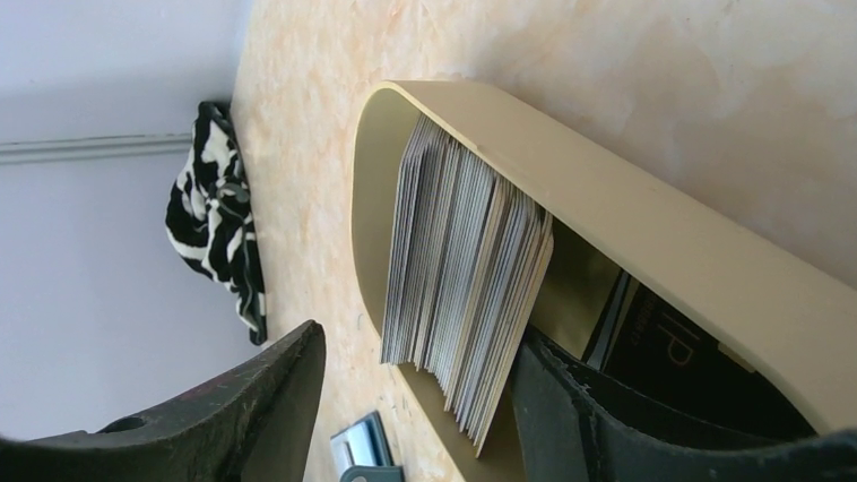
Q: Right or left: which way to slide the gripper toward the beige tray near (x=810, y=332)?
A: right
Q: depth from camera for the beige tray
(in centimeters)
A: 7.3
